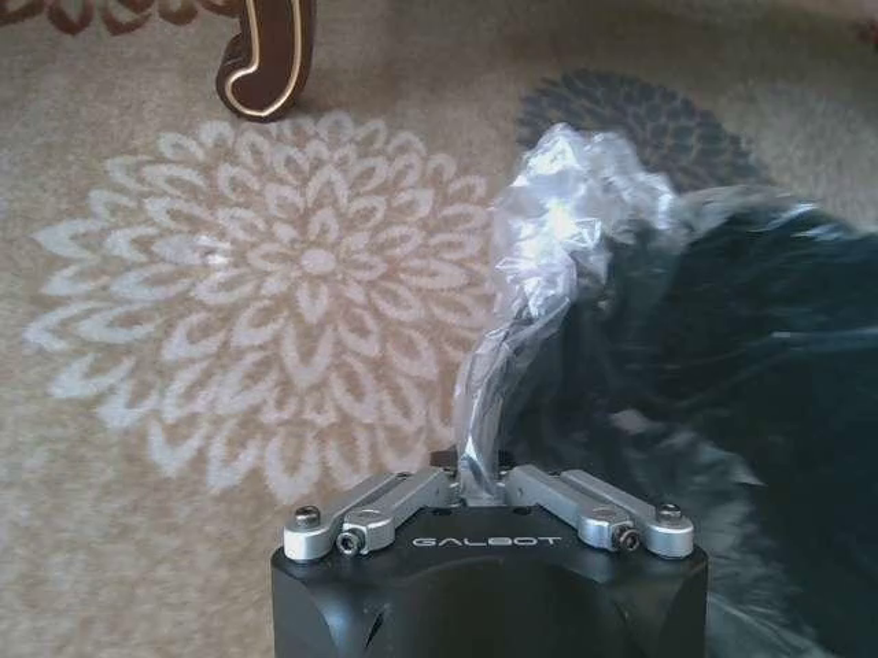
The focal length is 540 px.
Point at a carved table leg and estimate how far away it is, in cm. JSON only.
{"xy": [266, 61], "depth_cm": 53.4}
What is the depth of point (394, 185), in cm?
57.9
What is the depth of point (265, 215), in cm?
51.8
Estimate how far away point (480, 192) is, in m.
0.60
